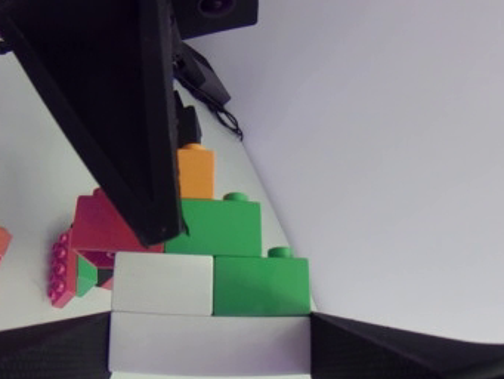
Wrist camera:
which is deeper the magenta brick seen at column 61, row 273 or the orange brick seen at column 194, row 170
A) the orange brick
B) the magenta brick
B
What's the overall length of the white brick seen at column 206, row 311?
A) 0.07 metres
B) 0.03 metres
B
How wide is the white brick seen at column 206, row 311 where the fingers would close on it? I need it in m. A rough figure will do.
0.02 metres
